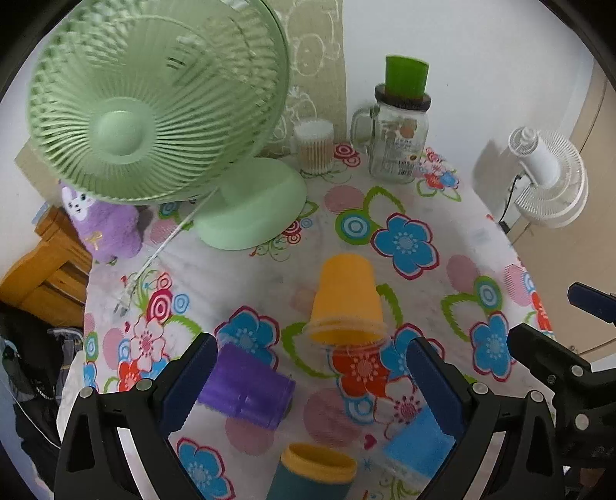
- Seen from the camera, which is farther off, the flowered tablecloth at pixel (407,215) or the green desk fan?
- The flowered tablecloth.
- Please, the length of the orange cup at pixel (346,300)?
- Approx. 9.2 cm.
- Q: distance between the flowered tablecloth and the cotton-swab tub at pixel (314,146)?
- Approx. 16.1 cm.
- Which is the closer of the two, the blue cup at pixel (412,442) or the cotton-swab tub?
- The blue cup.
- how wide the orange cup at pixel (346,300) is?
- Approx. 5.8 cm.
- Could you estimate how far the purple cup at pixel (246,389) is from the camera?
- Approx. 16.6 cm.
